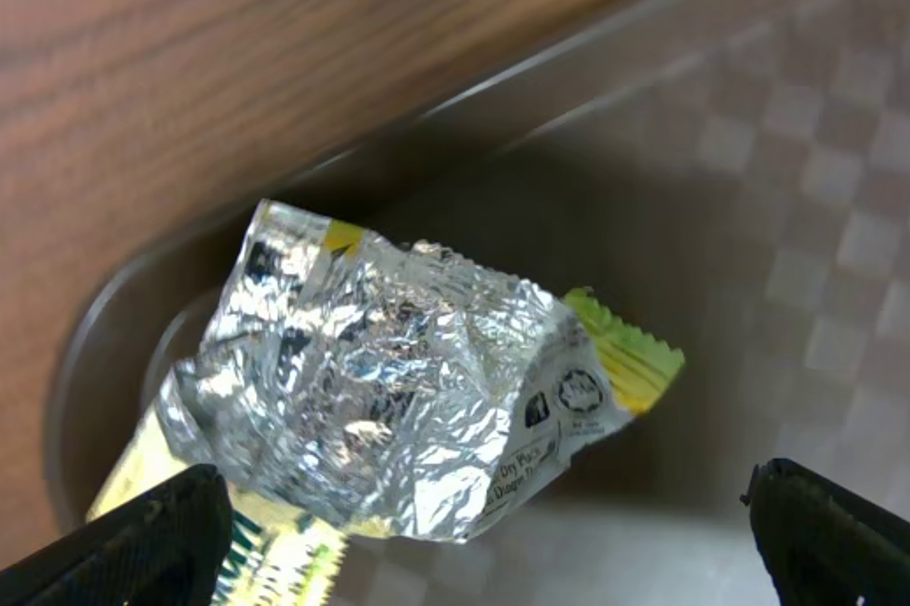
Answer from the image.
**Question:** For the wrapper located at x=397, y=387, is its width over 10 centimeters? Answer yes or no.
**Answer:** No

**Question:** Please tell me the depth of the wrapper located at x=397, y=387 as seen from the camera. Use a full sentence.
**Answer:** From the lens, the wrapper located at x=397, y=387 is about 105 millimeters away.

